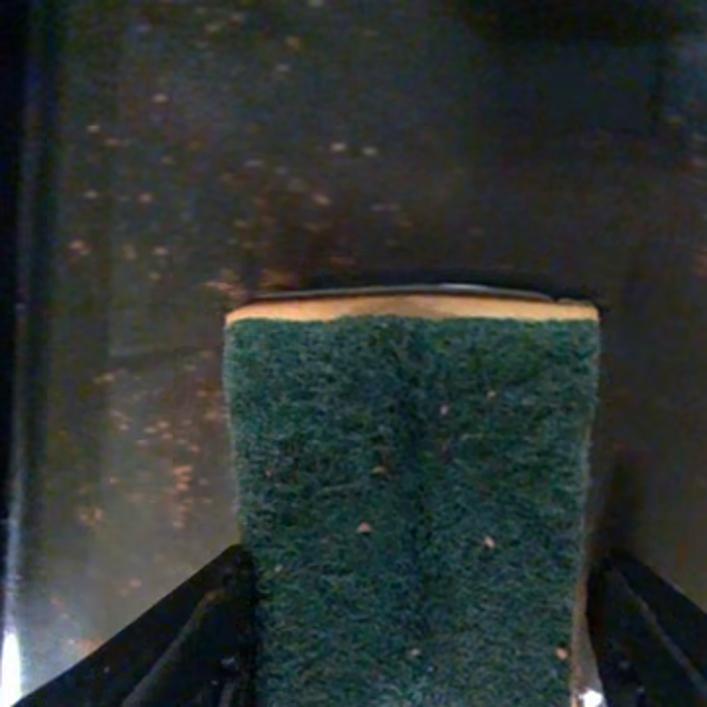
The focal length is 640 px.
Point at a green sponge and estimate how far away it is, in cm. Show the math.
Pixel: (415, 452)
Edges: (238, 495), (584, 495)
Size in pixels = 584 - 238 = 346 px
Physical size ≈ 4.6 cm
Distance = focal length · physical size / size in pixels = 640 · 4.6 / 346 = 8.5 cm
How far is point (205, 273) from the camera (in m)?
0.118
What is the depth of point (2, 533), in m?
0.119
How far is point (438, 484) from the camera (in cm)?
8.3
